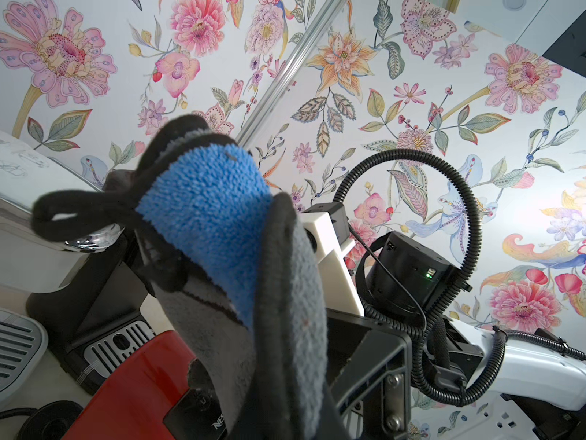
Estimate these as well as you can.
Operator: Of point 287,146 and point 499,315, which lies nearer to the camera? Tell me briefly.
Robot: point 499,315
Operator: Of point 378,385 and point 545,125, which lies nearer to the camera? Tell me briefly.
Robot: point 378,385
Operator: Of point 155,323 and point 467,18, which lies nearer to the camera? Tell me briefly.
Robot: point 155,323
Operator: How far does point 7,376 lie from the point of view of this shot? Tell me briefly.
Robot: That's 10.7 inches.
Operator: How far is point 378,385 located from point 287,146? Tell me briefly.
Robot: Somewhere around 29.5 inches.
